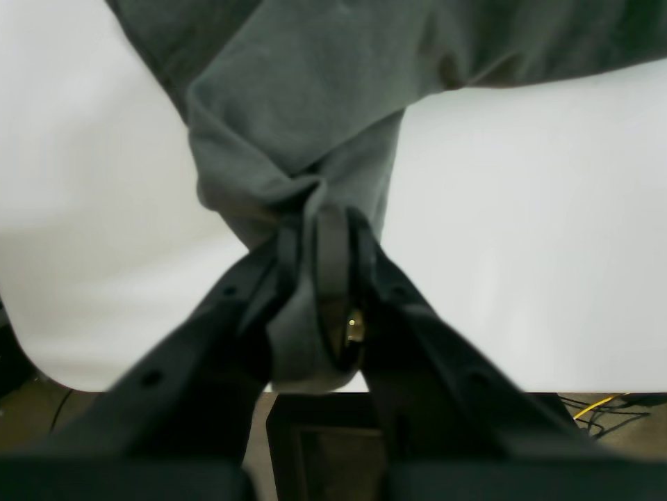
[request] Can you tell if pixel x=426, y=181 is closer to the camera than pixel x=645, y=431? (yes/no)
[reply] Yes.
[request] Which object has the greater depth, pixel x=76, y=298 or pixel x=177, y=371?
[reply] Pixel x=76, y=298.
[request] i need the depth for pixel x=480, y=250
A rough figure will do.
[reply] 0.20 meters.
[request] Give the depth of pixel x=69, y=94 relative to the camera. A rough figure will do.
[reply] 0.23 meters.
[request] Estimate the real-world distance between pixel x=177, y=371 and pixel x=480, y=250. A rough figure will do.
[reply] 0.17 meters.
